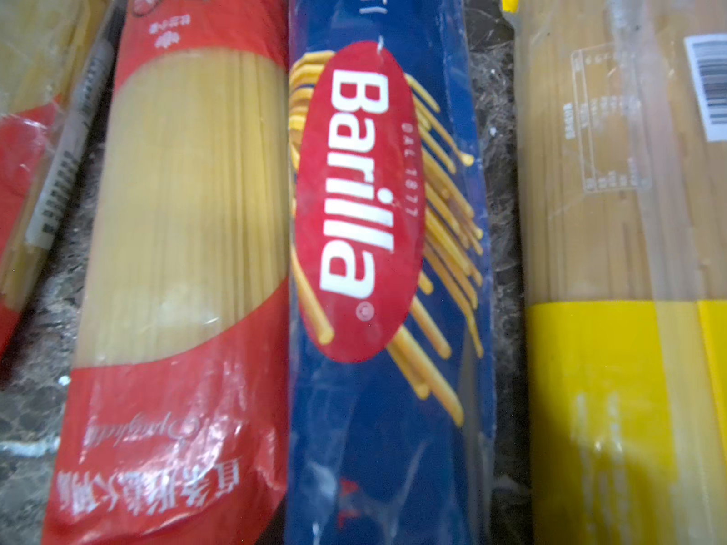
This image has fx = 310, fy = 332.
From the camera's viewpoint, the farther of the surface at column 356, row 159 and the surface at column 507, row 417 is the surface at column 507, row 417.
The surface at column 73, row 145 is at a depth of 160 millimetres.
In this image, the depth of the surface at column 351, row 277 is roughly 65 millimetres.
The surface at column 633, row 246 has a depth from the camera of 87 millimetres.
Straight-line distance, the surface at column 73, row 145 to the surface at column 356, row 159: 164 millimetres.
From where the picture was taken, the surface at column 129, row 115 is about 129 millimetres away.
